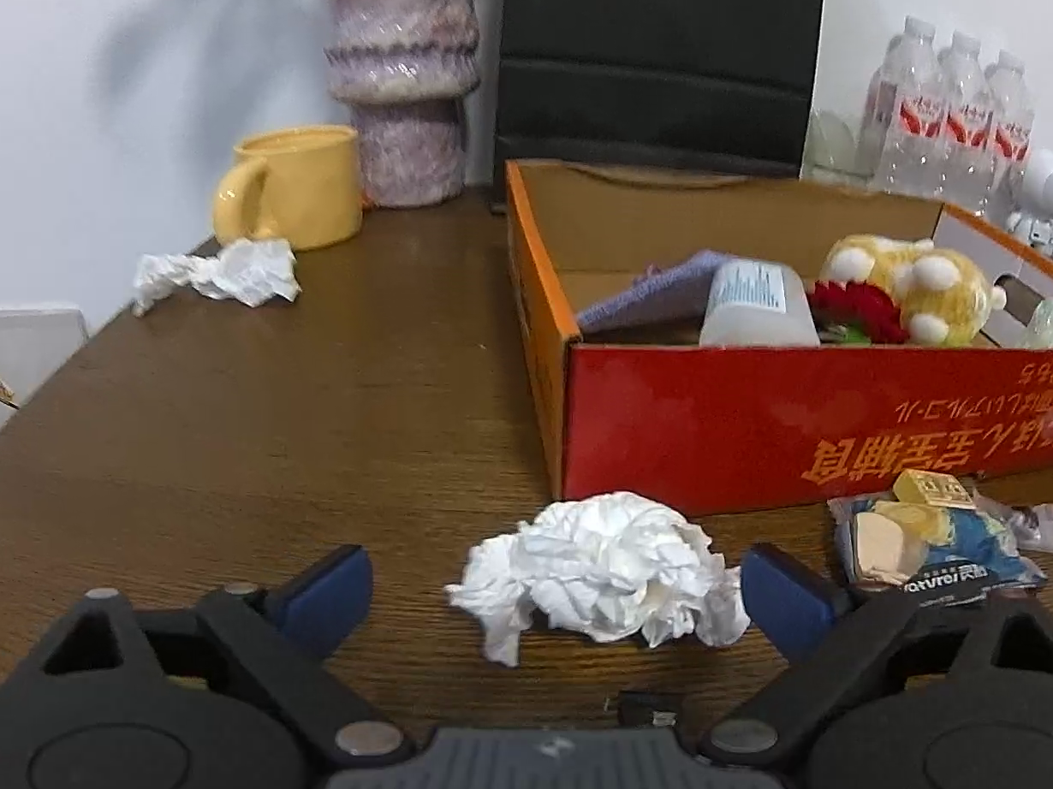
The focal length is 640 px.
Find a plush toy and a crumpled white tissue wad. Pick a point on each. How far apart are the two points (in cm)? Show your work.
Plush toy: pixel (904, 287), depth: about 29.4 cm
Crumpled white tissue wad: pixel (604, 574), depth: about 15.3 cm
Difference in the image plane: about 19.5 cm
Depth difference = 29.4 - 15.3 = 14.1 cm
Distance = sqrt(difference in the image plane^2 + depth difference^2) = sqrt(19.5^2 + 14.1^2) = 24.1 cm
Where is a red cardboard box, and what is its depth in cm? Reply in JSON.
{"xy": [818, 412], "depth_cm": 19.6}
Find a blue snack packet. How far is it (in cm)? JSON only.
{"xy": [930, 548], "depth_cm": 17.2}
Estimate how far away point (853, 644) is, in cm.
7.6
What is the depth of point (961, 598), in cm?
15.6
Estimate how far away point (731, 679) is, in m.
0.165
